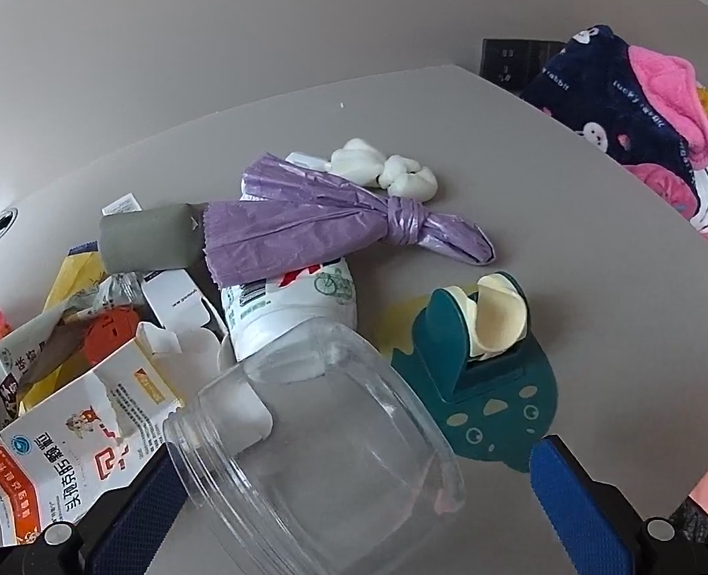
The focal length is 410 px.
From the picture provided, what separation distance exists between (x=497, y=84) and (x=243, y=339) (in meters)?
0.548

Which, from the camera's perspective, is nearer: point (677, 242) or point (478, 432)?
point (478, 432)

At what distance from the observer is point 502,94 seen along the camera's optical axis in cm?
41.9

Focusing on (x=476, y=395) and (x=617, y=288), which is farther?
(x=617, y=288)

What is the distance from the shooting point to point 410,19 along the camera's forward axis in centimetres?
42.0

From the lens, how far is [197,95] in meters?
0.386

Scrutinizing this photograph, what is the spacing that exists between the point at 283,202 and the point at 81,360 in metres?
0.142

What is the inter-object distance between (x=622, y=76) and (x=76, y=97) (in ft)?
2.071

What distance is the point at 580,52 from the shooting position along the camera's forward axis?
436 mm

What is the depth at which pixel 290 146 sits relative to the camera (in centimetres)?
34.2

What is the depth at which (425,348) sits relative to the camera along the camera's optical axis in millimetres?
194

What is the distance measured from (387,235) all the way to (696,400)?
0.675 ft

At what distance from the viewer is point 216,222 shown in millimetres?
202

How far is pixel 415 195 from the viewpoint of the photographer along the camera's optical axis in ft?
0.868

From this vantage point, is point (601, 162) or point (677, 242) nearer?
point (677, 242)

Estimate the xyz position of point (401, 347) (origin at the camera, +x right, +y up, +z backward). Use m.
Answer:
(0.023, -0.030, -0.204)

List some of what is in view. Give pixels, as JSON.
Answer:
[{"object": "clear jar", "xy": [319, 481]}]

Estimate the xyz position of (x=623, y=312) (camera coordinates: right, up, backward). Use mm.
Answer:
(163, -11, -211)
